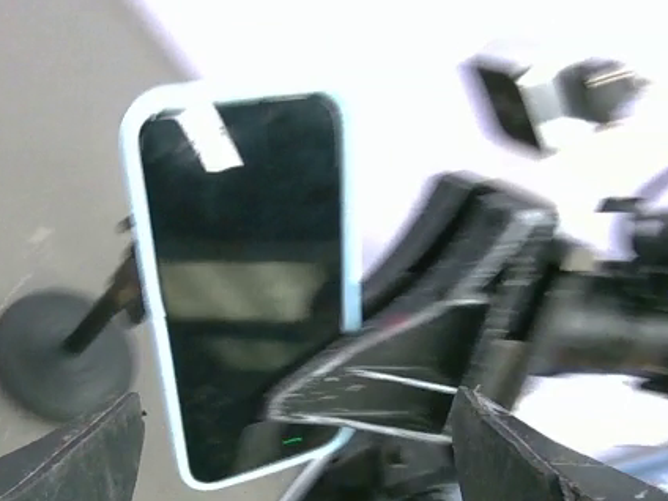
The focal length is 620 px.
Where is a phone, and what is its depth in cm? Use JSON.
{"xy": [235, 170], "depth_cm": 19.7}
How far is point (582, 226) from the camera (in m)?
0.688
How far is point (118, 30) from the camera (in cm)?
71.3
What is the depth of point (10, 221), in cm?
51.4
